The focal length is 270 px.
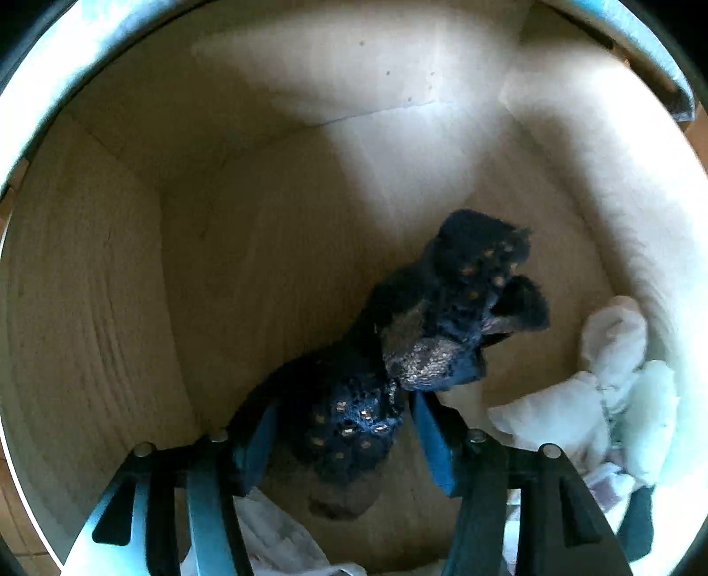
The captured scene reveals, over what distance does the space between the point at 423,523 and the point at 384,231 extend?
203mm

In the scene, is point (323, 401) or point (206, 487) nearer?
point (206, 487)

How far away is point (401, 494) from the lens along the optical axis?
0.146 m

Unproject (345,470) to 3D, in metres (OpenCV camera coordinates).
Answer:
(-0.002, 0.074, 0.109)

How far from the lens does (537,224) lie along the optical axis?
172 mm

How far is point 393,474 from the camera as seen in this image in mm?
150

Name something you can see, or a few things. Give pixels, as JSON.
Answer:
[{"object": "open wooden drawer", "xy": [288, 212]}]

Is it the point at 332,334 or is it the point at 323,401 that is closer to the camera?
the point at 323,401

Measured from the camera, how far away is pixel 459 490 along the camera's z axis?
2.31 inches

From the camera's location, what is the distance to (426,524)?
0.451 ft

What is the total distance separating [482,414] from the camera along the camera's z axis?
153 mm

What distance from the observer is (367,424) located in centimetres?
10.5

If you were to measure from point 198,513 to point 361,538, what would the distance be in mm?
154

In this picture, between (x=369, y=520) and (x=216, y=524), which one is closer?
(x=216, y=524)

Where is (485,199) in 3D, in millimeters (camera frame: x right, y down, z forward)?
(103, -83, 178)

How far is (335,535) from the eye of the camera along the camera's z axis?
141 mm

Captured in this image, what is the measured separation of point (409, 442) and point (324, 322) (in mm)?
94

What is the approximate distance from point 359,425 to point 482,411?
0.319 feet
